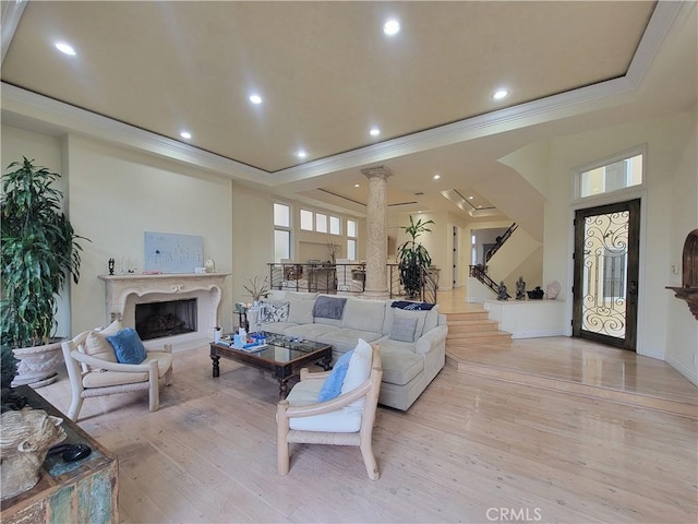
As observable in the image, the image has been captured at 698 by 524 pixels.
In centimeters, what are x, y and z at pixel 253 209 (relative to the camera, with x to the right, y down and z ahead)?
(-248, -137, 757)

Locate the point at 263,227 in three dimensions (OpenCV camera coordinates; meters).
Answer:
(-2.30, -0.92, 7.86)

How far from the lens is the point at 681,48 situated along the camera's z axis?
8.38 feet

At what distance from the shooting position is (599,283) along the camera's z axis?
5.12 m

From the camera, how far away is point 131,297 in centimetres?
497

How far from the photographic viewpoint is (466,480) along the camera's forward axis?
210 cm

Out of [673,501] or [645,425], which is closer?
[673,501]

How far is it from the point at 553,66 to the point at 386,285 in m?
3.97

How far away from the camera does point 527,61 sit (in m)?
3.08

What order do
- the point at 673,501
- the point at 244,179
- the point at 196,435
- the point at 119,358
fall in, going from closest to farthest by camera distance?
the point at 673,501
the point at 196,435
the point at 119,358
the point at 244,179

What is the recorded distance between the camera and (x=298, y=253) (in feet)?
30.1

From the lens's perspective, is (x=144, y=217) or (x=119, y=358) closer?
(x=119, y=358)

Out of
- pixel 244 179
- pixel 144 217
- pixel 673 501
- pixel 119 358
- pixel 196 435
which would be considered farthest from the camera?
pixel 244 179

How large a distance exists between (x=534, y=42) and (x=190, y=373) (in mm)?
5640

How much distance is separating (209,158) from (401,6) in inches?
183

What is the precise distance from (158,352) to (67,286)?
83.2 inches

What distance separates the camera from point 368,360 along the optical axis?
216 cm

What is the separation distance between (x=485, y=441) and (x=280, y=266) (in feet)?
21.7

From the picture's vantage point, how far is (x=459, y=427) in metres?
2.78

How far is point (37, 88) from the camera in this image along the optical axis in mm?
3686

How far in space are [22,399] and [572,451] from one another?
4.03m

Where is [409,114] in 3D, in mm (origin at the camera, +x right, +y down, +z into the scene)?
(872, -2130, 4207)

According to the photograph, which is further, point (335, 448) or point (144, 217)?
point (144, 217)
